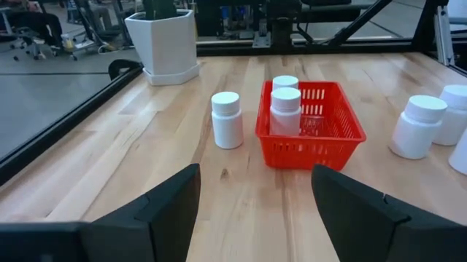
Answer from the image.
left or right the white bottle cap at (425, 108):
right
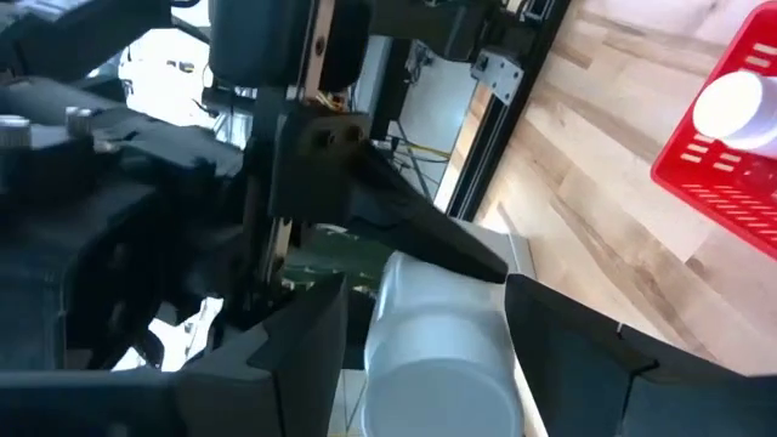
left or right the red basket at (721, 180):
right
